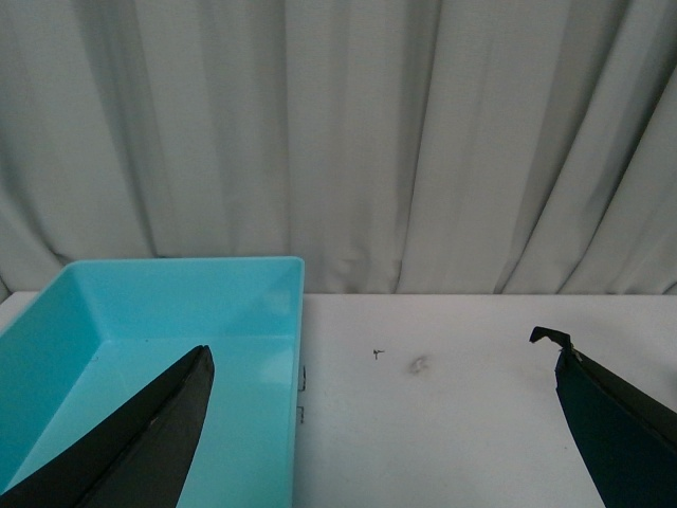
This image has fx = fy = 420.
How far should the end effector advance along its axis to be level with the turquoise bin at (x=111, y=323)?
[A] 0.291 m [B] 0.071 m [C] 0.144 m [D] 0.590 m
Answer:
A
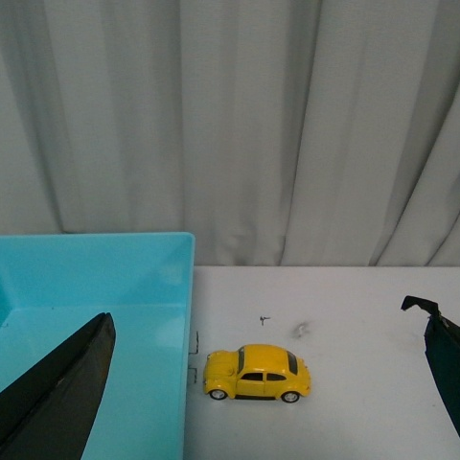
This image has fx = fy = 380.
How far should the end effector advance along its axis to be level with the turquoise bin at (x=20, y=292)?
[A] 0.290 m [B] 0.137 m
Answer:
A
